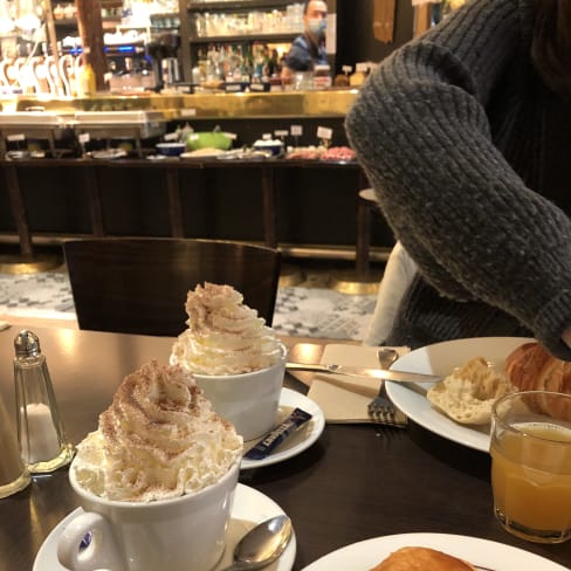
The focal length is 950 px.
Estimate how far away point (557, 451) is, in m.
0.672
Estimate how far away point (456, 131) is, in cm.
80.2
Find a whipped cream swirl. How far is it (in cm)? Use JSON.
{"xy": [156, 440], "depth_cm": 62.2}
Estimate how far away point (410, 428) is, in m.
0.798
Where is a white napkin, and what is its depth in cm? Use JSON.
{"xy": [348, 387], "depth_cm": 86.6}
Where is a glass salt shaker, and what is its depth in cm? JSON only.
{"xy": [38, 410], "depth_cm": 76.2}
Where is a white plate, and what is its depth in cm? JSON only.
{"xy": [445, 367], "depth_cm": 88.1}
